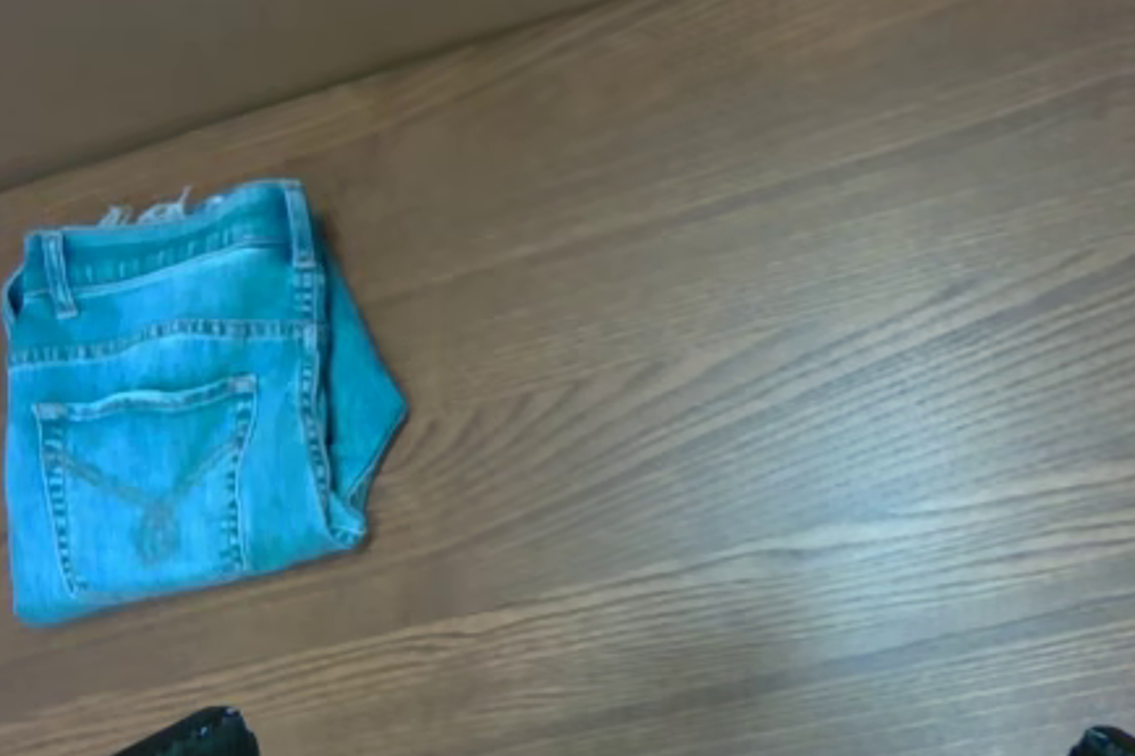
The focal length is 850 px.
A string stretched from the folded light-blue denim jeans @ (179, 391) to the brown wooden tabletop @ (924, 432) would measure 17.1 inches.
